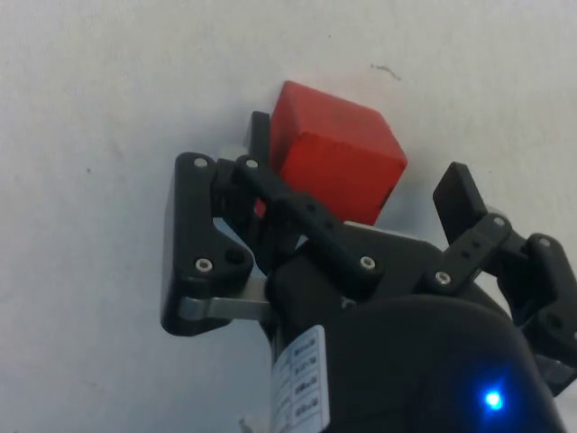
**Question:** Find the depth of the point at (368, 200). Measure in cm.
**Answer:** 23.0 cm

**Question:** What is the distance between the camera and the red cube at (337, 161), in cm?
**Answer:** 21.7 cm

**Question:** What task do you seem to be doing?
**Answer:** Picking up or placing a block

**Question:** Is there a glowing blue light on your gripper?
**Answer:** Yes, there is.

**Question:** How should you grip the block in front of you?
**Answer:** Center it between your two fingers and close them gently on opposite flat faces.

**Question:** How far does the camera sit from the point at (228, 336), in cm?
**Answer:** 34.0 cm

